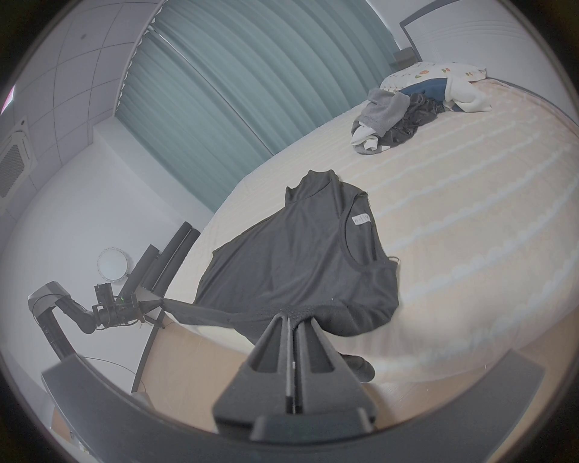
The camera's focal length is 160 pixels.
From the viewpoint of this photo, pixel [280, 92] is 47.2 in away.
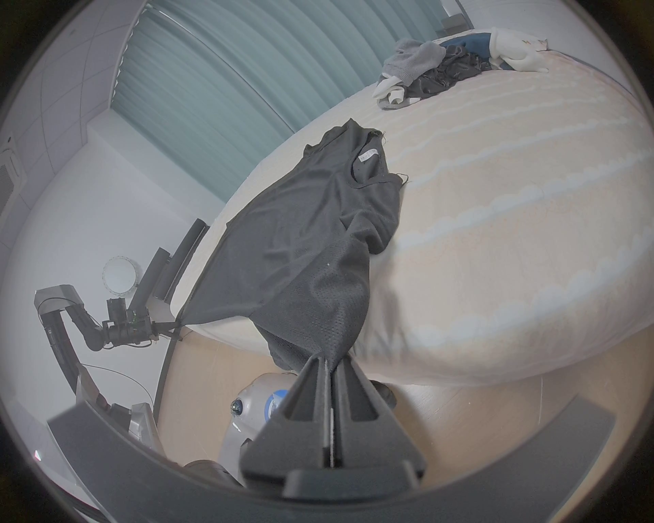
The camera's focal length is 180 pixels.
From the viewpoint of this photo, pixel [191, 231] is 79.3 in away.
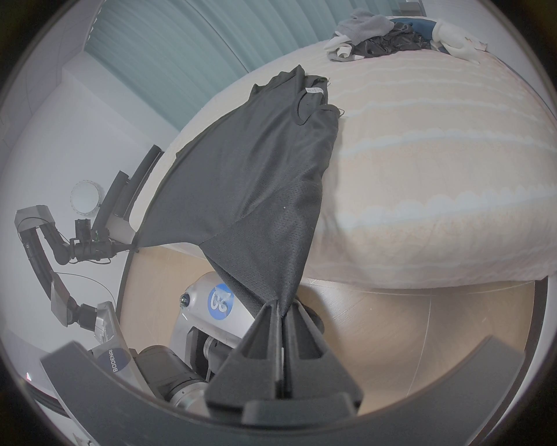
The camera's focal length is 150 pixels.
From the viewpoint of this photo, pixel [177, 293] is 33.1 in away.
